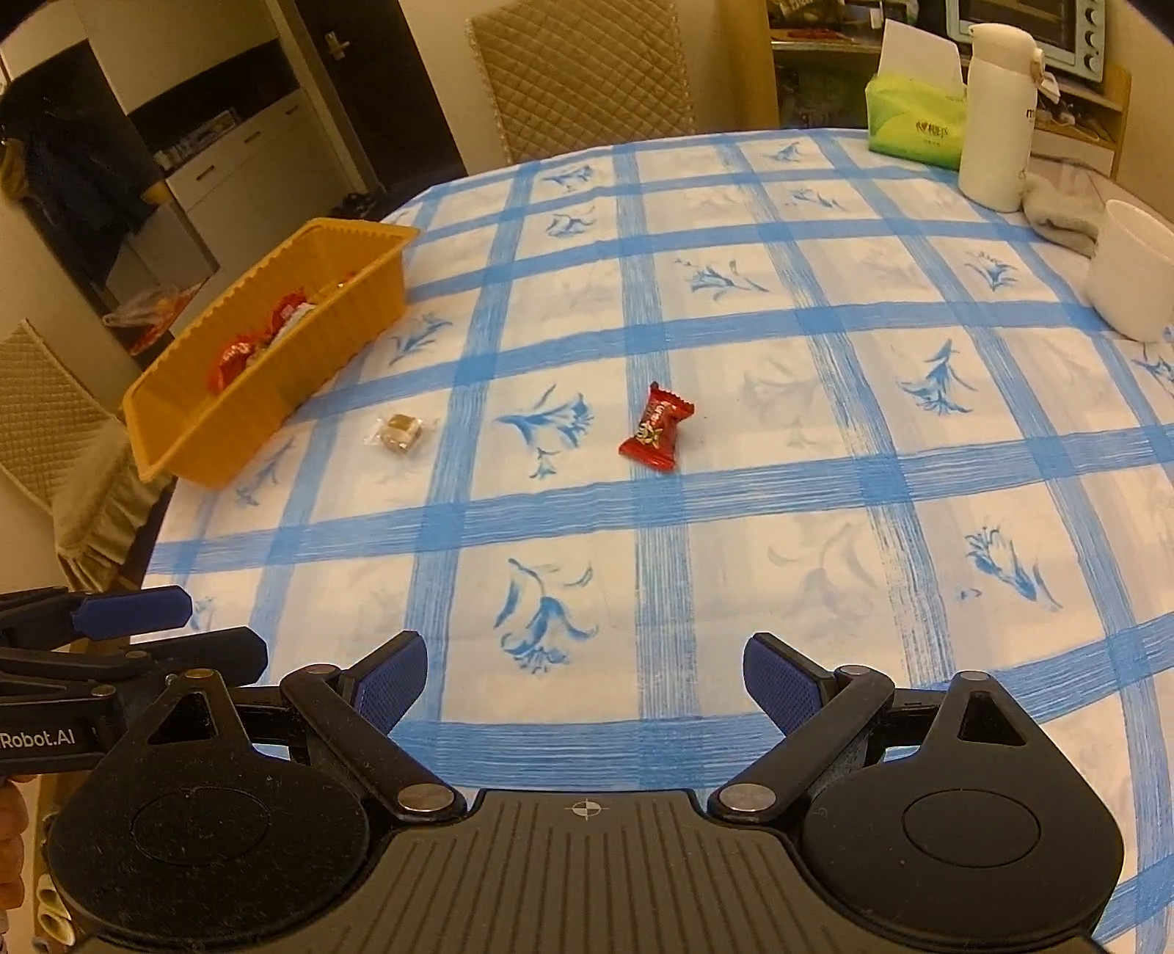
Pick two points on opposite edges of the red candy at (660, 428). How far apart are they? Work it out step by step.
True size ≈ 3.8 cm
Opposite edges: (643, 463), (677, 396)
Apparent size = √((677 - 643)² + (463 - 396)²) = 75 px
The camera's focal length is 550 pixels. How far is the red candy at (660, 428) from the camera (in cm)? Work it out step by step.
Depth = focal length · true size / apparent size = 550 · 3.8 / 75 = 27.9 cm
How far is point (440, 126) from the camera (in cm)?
243.3
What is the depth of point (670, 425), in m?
0.269
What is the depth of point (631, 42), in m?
0.823
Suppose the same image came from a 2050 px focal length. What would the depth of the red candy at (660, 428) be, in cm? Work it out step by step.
Depth = focal length · true size / apparent size = 2050 · 3.8 / 75 = 103.9 cm
